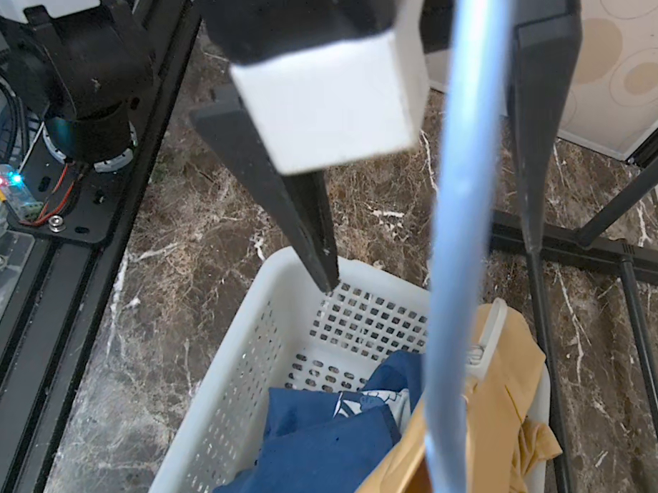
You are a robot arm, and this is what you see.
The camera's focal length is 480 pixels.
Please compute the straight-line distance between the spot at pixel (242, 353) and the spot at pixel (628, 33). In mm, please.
679 mm
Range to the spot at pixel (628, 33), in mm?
651 mm
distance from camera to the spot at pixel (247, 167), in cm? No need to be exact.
18 cm
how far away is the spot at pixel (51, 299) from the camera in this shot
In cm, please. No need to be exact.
46 cm
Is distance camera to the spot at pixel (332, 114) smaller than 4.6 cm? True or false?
False
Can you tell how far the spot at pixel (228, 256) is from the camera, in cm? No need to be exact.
51 cm
